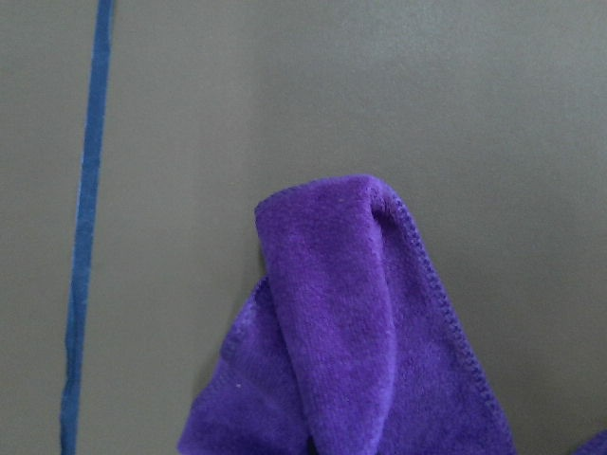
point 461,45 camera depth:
196 mm
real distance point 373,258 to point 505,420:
90 mm
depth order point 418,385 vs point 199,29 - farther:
Point 199,29
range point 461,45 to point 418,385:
149 mm
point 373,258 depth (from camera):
178 mm
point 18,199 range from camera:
222 mm
